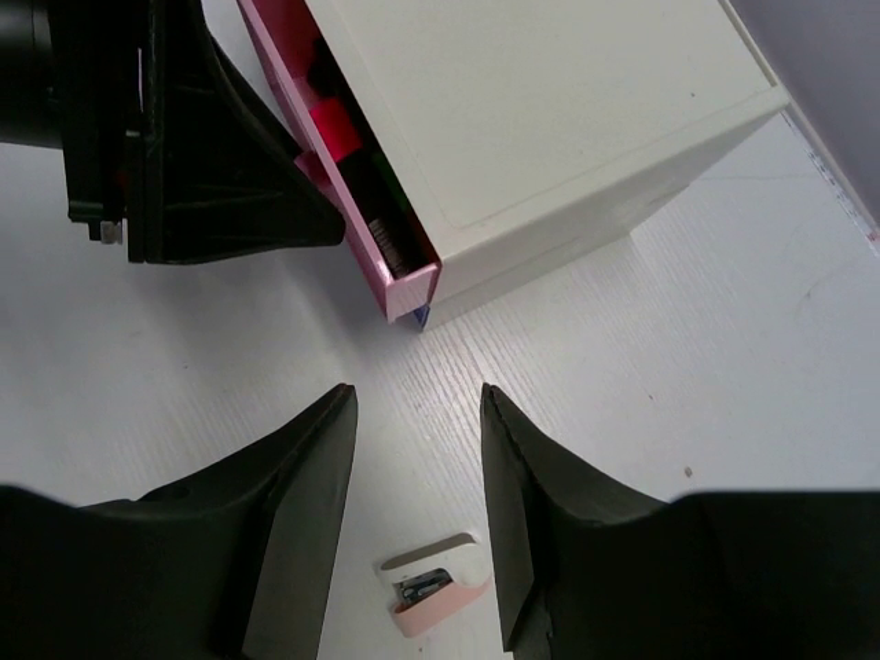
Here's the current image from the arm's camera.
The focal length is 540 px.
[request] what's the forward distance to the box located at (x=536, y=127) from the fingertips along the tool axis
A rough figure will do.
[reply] 12 centimetres.
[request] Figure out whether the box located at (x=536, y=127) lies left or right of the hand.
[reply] Right.
